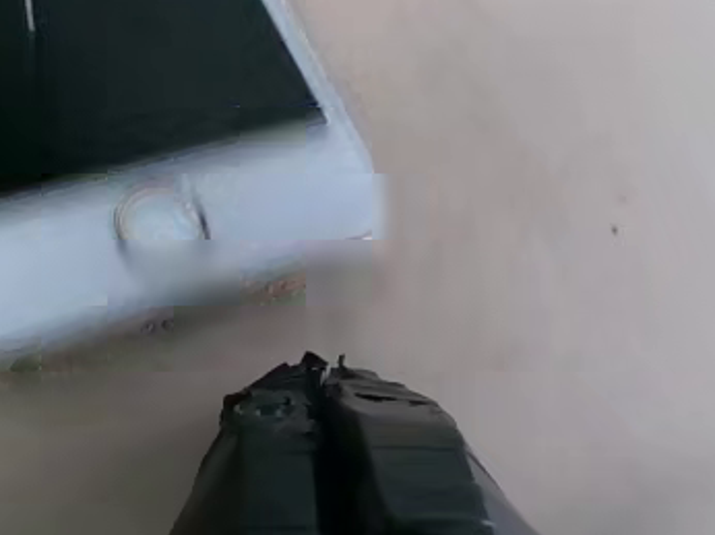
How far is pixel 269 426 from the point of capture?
7.5cm

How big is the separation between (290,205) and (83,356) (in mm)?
33

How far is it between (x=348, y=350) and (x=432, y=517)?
0.049 metres

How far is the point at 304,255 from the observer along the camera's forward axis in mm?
104

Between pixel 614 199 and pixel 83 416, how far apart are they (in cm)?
8.9

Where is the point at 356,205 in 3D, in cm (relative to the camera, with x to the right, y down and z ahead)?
(0.0, -0.8, 10.9)

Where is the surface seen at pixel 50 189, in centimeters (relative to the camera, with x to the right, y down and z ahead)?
(-3.6, -1.0, 9.4)

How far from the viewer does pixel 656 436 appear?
0.121m

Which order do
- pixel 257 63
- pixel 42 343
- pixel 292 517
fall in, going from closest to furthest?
pixel 292 517
pixel 42 343
pixel 257 63

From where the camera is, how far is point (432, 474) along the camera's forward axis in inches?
2.66

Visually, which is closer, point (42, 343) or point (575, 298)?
point (42, 343)

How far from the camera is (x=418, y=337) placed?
0.116m

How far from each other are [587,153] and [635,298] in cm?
2.5

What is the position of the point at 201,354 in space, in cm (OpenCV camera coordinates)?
(-2.1, 1.1, 10.6)

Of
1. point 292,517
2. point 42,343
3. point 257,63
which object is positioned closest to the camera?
point 292,517

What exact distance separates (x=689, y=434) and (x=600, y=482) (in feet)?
0.056

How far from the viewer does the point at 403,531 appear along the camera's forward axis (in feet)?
0.201

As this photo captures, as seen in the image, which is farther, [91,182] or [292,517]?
[91,182]

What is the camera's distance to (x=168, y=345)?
0.345ft

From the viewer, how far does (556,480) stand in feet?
0.371

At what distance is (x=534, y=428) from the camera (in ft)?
0.380

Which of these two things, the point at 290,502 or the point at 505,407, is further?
the point at 505,407

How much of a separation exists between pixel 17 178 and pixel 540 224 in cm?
7.8
